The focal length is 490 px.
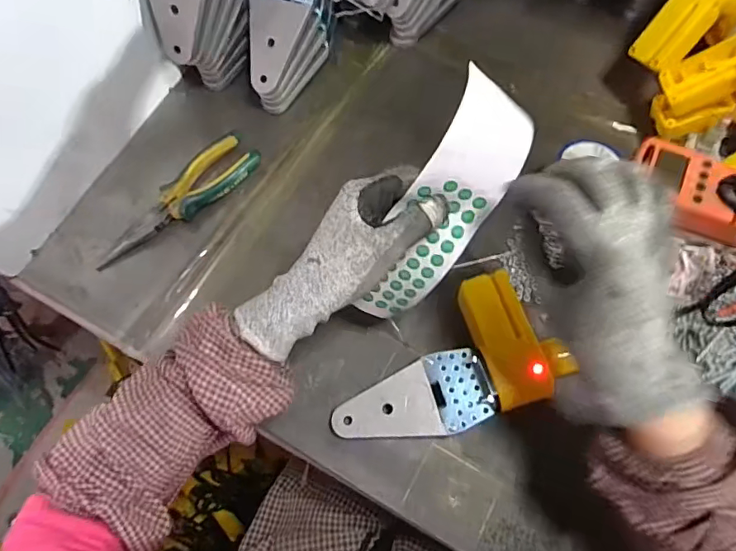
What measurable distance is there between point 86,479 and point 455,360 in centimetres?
29.6

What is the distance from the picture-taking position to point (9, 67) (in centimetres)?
40.9

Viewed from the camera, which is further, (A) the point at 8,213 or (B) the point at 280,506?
(B) the point at 280,506

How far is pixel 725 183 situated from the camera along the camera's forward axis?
461mm

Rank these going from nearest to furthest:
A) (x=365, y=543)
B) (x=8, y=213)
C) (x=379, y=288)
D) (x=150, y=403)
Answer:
(x=150, y=403) → (x=379, y=288) → (x=8, y=213) → (x=365, y=543)

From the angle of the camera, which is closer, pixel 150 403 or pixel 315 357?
pixel 150 403

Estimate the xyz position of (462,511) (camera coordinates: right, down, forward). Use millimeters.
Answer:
(80, 202, 419)

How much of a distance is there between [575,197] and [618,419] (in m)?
0.135

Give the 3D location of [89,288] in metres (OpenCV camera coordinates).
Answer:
(-0.279, 0.013, 0.487)

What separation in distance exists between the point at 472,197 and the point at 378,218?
2.83 inches

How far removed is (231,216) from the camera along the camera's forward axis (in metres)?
0.521

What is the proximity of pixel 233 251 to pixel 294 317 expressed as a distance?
8.33 inches

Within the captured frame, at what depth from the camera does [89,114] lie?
0.484 m

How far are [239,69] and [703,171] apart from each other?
50.1 cm

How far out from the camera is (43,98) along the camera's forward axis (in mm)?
442

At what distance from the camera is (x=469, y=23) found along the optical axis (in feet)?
2.140

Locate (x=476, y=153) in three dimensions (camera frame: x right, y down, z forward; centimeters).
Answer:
(7.4, -8.3, 34.1)

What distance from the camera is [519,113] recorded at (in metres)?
0.350

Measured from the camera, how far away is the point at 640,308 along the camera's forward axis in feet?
0.913

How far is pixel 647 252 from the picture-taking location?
10.63 inches

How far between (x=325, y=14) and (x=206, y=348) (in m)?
0.410

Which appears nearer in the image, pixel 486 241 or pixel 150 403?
pixel 150 403

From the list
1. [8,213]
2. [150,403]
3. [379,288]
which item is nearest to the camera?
[150,403]
